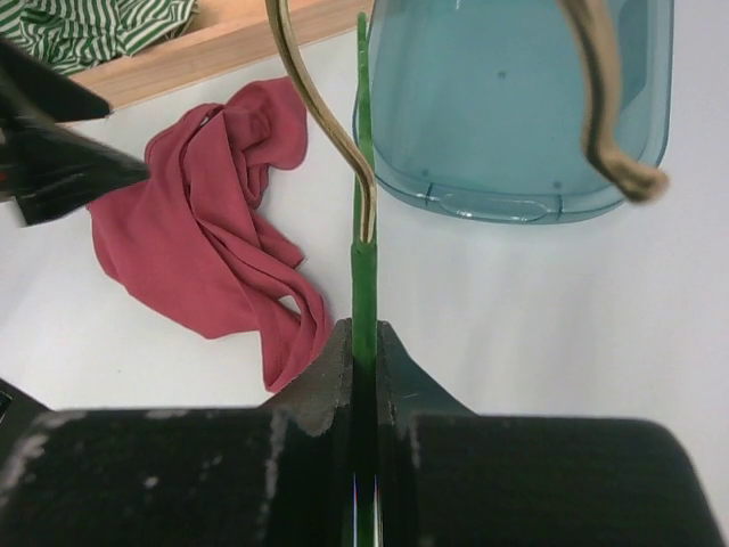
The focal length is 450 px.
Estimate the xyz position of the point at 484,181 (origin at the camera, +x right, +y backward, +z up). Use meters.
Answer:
(0.113, -0.435, 0.093)

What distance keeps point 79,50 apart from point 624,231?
0.58m

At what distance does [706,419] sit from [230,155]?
46.4 cm

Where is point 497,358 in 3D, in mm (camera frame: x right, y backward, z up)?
(113, -393, -72)

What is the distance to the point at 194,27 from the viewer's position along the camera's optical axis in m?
0.53

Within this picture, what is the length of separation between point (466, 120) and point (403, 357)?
0.40 meters

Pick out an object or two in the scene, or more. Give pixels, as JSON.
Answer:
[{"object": "green hanger", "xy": [362, 279]}]

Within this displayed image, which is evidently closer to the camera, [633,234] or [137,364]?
[633,234]

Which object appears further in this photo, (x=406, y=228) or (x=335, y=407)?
(x=406, y=228)

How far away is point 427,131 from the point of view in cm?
45.7

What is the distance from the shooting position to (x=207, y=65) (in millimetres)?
503

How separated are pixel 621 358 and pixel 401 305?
194 mm

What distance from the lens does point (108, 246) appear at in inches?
17.43

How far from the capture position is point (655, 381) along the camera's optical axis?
14.49 inches

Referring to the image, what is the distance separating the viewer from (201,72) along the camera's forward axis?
50.9cm

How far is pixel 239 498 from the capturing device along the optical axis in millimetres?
30

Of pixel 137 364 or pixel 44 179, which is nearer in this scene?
pixel 44 179

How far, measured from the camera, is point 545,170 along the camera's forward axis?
42.8 centimetres
